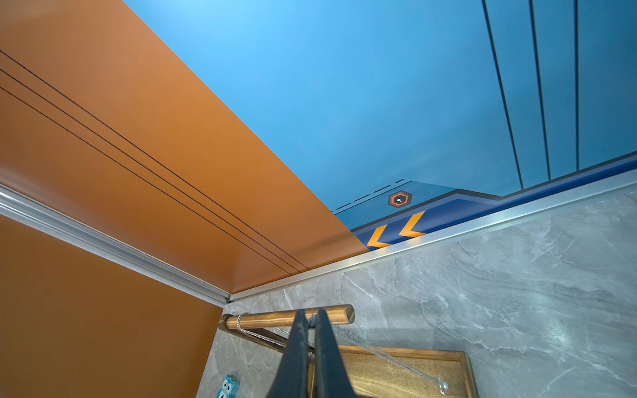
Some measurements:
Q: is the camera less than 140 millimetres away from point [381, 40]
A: no
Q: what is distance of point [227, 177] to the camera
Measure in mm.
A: 449
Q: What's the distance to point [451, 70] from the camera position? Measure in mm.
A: 285
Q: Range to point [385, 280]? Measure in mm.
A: 490
